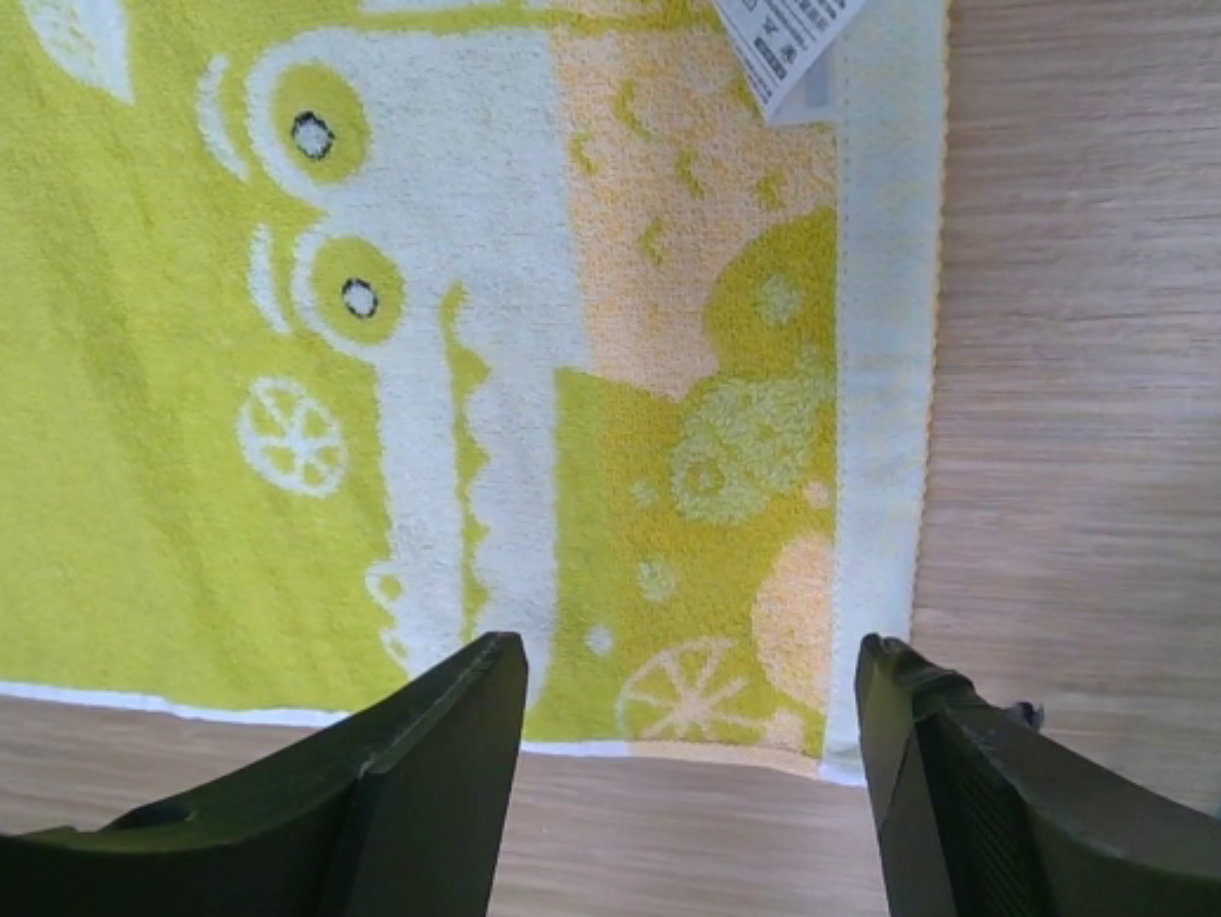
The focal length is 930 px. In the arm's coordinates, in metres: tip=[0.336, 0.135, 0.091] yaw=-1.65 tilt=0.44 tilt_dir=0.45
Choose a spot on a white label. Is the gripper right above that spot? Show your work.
White label: at (781, 20)
Going straight down, the gripper lands at: (769, 462)
Gap right in the image ≈ 0.000 m
Gap up in the image ≈ 0.090 m
Image right, in the arm's axes = (cos(yaw), sin(yaw)) = (cos(-1.65), sin(-1.65)) = (-0.079, -0.997)
Image up, in the arm's axes = (-sin(yaw), cos(yaw)) = (0.997, -0.079)
Move = gap right * image right + gap up * image up = 0.000 * (-0.079, -0.997) + 0.090 * (0.997, -0.079) = (0.090, -0.007) m
New position = tip + move = (0.336, 0.135) + (0.090, -0.007) = (0.426, 0.128) m
Length of the move = sqrt(0.090^2 + (-0.007)^2) = 0.090 m
Lined up (within 0.02 m)? 0.090 >= 0.02, so no
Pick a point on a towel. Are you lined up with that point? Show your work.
Towel: at (404, 314)
Going straight down, the gripper lands at: (769, 462)
Gap right in the image ≈ -0.088 m
Gap up in the image ≈ 0.030 m
Image right, in the arm's axes = (cos(yaw), sin(yaw)) = (cos(-1.65), sin(-1.65)) = (-0.079, -0.997)
Image up, in the arm's axes = (-sin(yaw), cos(yaw)) = (0.997, -0.079)
Move = gap right * image right + gap up * image up = -0.088 * (-0.079, -0.997) + 0.030 * (0.997, -0.079) = (0.037, 0.085) m
New position = tip + move = (0.336, 0.135) + (0.037, 0.085) = (0.373, 0.220) m
Length of the move = sqrt(0.037^2 + 0.085^2) = 0.093 m
Lined up (within 0.02 m)? 0.093 >= 0.02, so no
